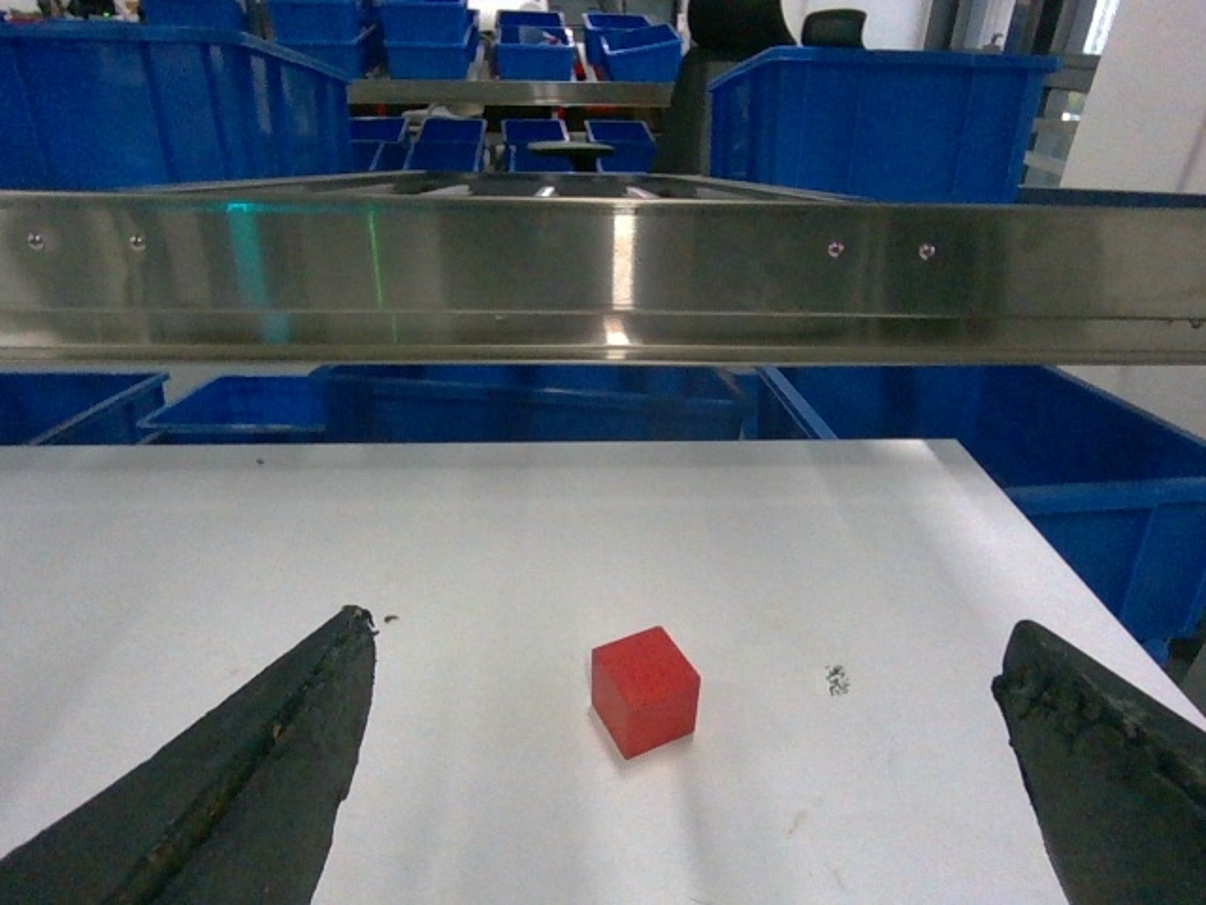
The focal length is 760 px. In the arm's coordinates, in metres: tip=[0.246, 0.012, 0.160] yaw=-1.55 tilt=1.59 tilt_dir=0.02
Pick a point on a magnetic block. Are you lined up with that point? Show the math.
Magnetic block: at (647, 689)
Going straight down, the gripper lands: below the picture
Offset right in the picture ≈ 0.005 m
Offset up in the picture ≈ 0.153 m
Picture right, in the arm's axes = (cos(yaw), sin(yaw)) = (cos(-1.55), sin(-1.55)) = (0.021, -1.000)
Picture up, in the arm's axes = (-sin(yaw), cos(yaw)) = (1.000, 0.021)
Move = offset right × picture right + offset up × picture up = 0.005 × (0.021, -1.000) + 0.153 × (1.000, 0.021) = (0.153, -0.002) m
Goal = tip + move = (0.246, 0.012) + (0.153, -0.002) = (0.399, 0.010) m
Distance to move = √(0.153² + (-0.002)²) = 0.153 m
Lined up (within 0.02 m)? 0.153 ≥ 0.02, so no
